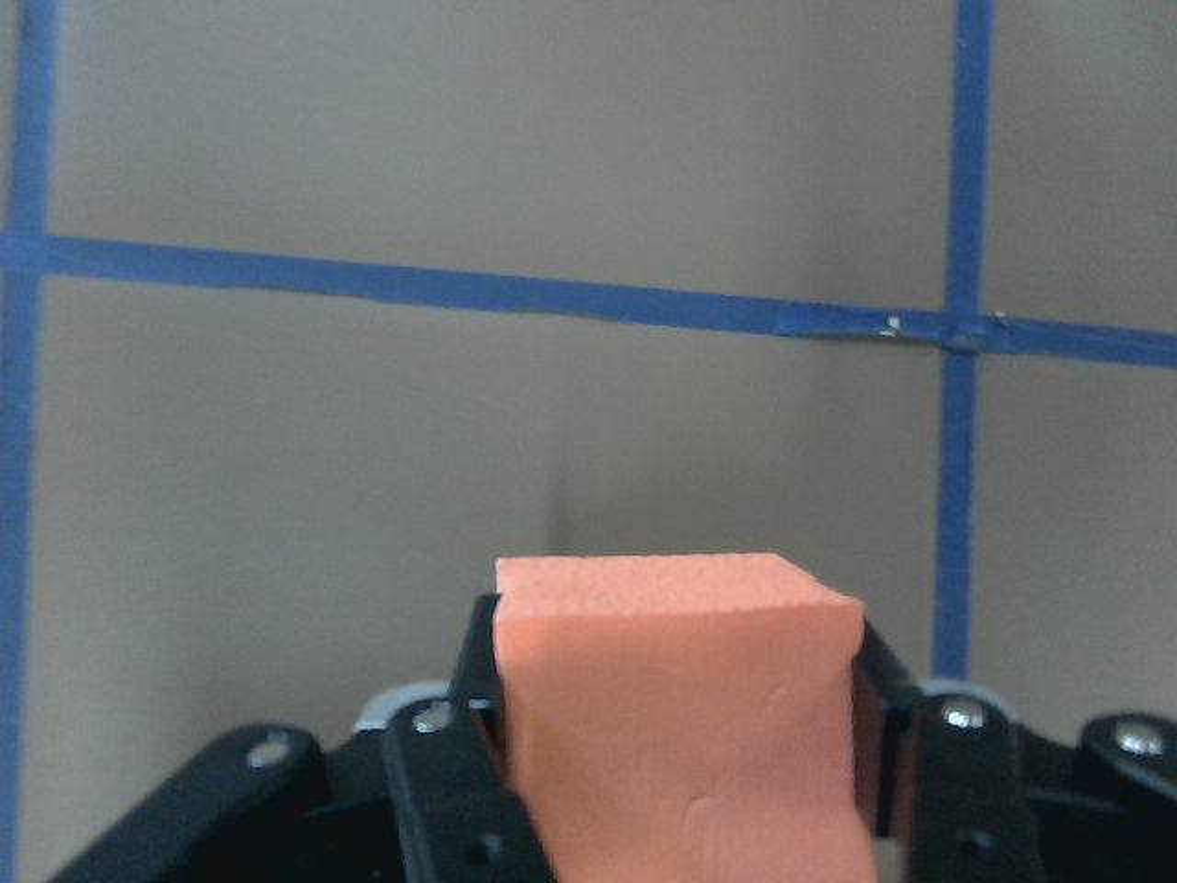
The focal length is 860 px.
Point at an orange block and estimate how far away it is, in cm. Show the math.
Position in the image: (675, 685)
Opposite edges: (506, 723), (850, 717)
Apparent span = sqrt((850 - 506)**2 + (723 - 717)**2) = 344 px
Physical span ~ 5.0 cm
Distance from the camera = focal length * physical span / apparent span = 860 * 5.0 / 344 = 12.5 cm
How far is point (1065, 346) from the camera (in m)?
0.234
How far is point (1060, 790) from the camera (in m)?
0.103
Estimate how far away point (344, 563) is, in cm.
21.8
